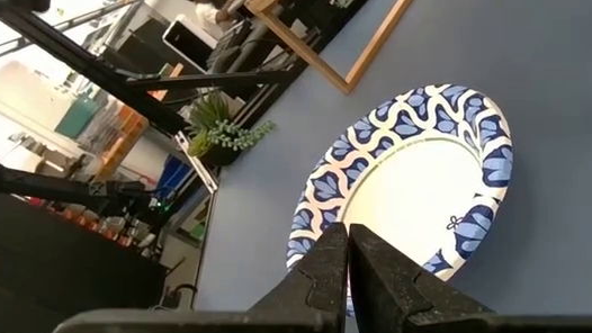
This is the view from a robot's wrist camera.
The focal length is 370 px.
Measured from the camera, point column 539, row 95 is 0.249 metres away.
In the real scene, point column 26, row 89 and point column 238, row 297 are separated by 3.974 metres, point to point.
The distance from the camera to point column 26, row 89 is 3.466 metres.
The camera is separated from point column 238, row 297 by 0.416 metres.
The distance between the lens and point column 302, row 129 is 0.561 metres.
The distance of point column 539, row 95 from point column 328, row 92 is about 0.346 metres.
The direct distance between point column 391, row 92 and point column 302, row 129 works out to 0.179 metres.
